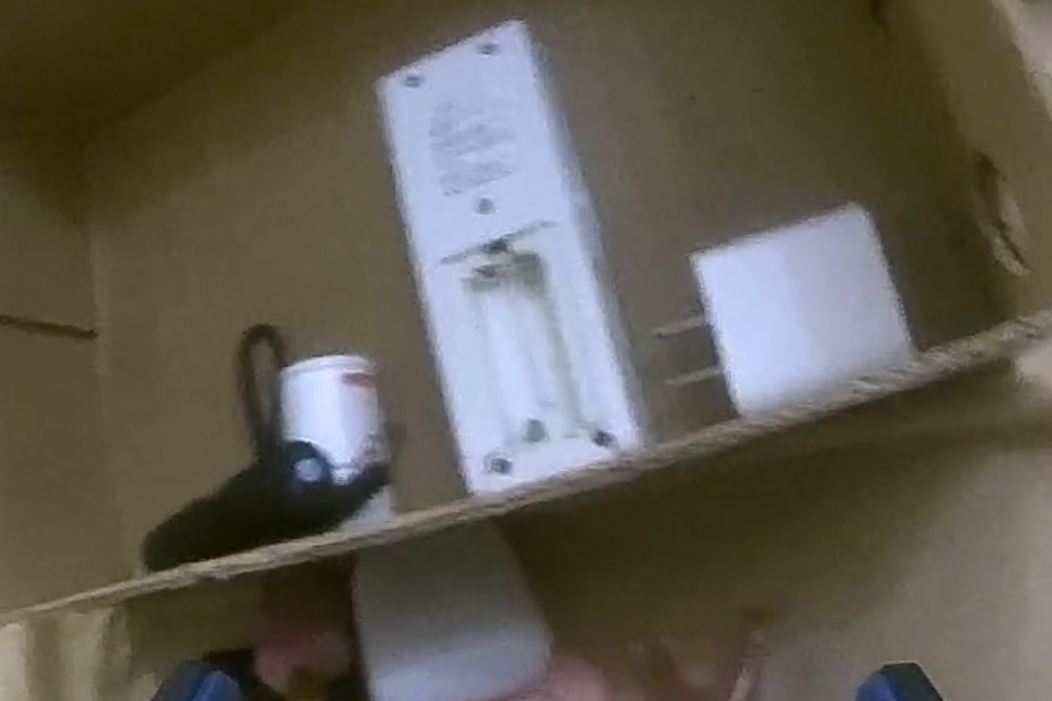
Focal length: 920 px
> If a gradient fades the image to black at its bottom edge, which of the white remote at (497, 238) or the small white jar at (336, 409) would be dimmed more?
the small white jar
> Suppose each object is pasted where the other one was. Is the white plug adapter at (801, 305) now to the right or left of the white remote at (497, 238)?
left
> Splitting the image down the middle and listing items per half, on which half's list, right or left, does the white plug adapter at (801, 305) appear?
right
